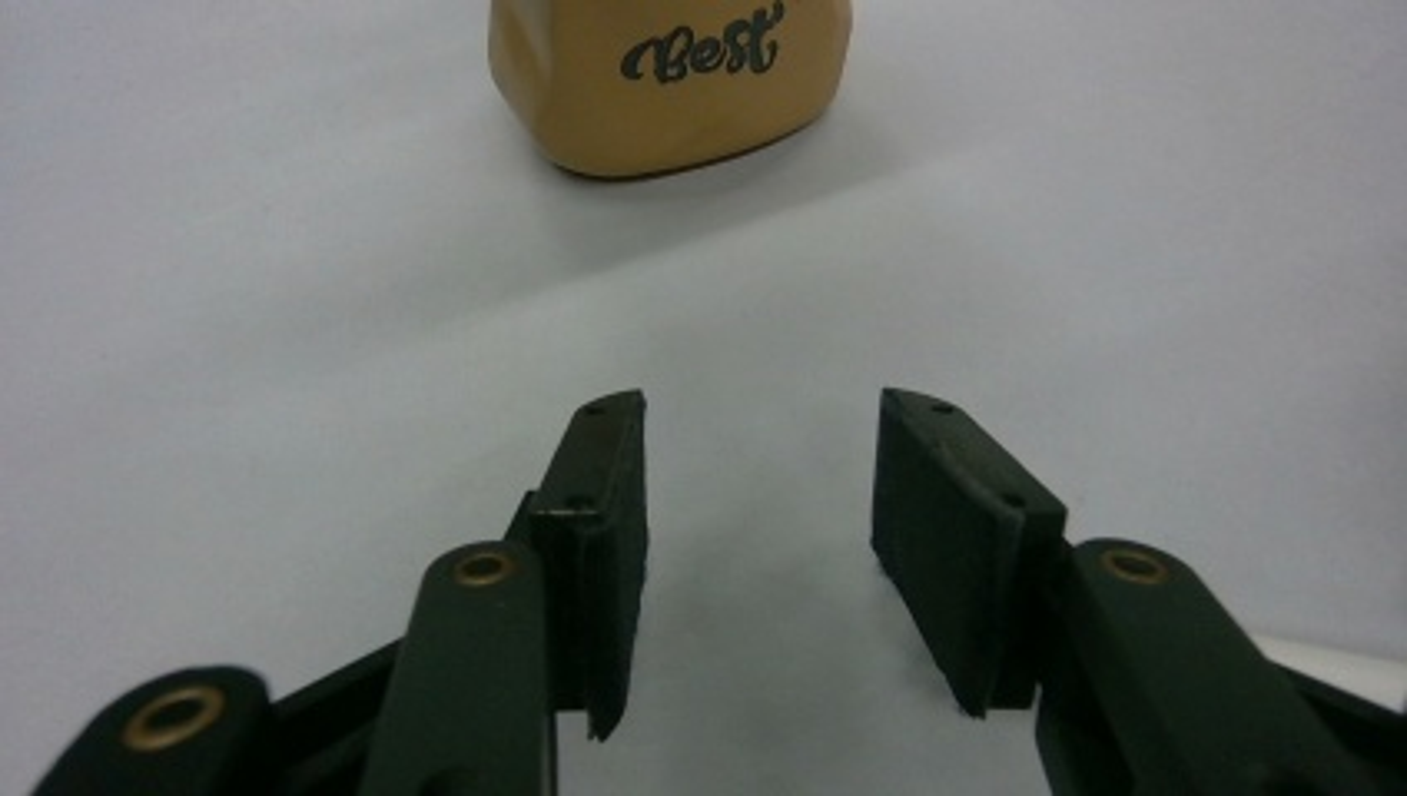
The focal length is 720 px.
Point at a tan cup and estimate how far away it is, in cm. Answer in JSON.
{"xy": [652, 87], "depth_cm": 14.7}
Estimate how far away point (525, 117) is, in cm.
16.0
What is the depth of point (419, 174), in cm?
18.1
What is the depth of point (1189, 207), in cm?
15.8
